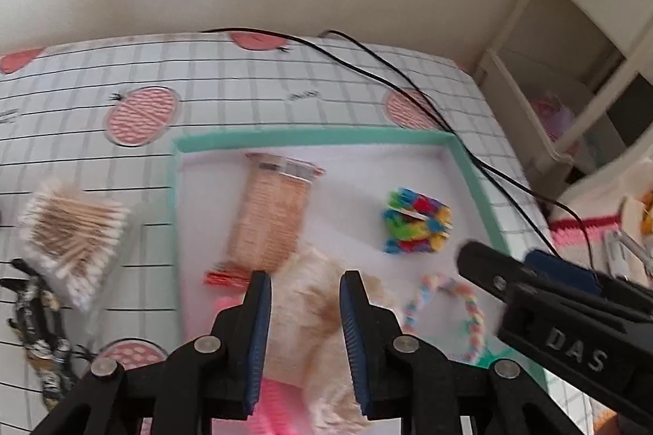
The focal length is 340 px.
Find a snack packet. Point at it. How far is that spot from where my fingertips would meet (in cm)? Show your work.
Where the fingertips would meet: at (303, 282), depth ≈ 13.1 cm
Snack packet: at (274, 221), depth ≈ 20.0 cm
Forward = object depth - fingertip depth = 20.0 - 13.1 = 6.9 cm
Right of the fingertips ≈ -1.7 cm
Down from the fingertips ≈ -1.8 cm
Distance = sqrt(forward^2 + right^2 + down^2) = sqrt(6.9^2 + (-1.7)^2 + (-1.8)^2) = 7.3 cm
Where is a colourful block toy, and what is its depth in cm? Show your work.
Position in the image: (415, 221)
Edges: (416, 191), (418, 253)
Apparent size = sqrt((418 - 416)^2 + (253 - 191)^2) = 62 px
Physical size ≈ 4.1 cm
Distance = focal length * physical size / apparent size = 340 * 4.1 / 62 = 22.5 cm
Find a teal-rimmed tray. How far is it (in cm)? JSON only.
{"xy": [304, 137], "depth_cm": 24.2}
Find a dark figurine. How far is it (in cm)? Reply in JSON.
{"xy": [42, 334], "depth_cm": 13.3}
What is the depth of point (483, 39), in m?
0.439
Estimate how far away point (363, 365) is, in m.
0.075
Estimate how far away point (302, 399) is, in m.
0.152
